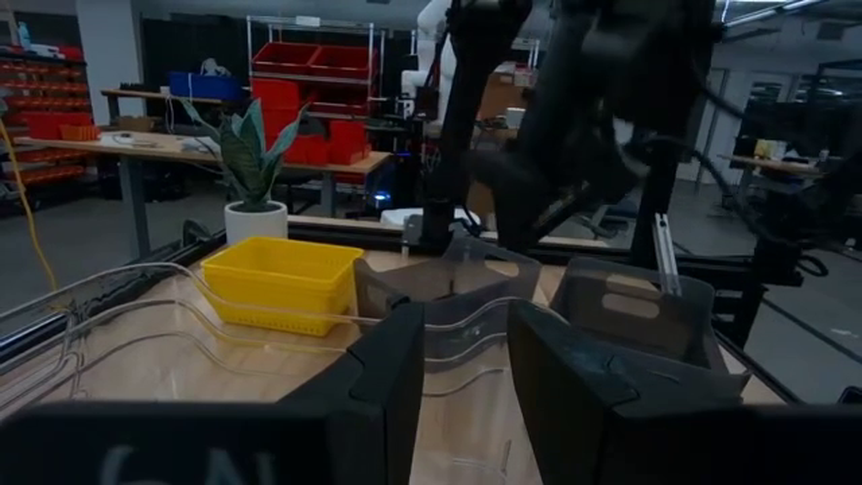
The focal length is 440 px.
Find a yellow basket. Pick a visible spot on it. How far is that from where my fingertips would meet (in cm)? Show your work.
Where the fingertips would meet: at (475, 323), depth ≈ 11.0 cm
Yellow basket: at (288, 263), depth ≈ 57.7 cm
Ahead = object depth − fingertip depth = 57.7 − 11.0 = 46.7 cm
Right of the fingertips ≈ -20.3 cm
Down from the fingertips ≈ 0.2 cm
Straight-line distance = √(ahead² + right² + down²) = √(46.7² + (-20.3)² + 0.2²) = 50.9 cm
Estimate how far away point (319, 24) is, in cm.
403.3
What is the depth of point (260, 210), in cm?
70.2
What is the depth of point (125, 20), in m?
4.111
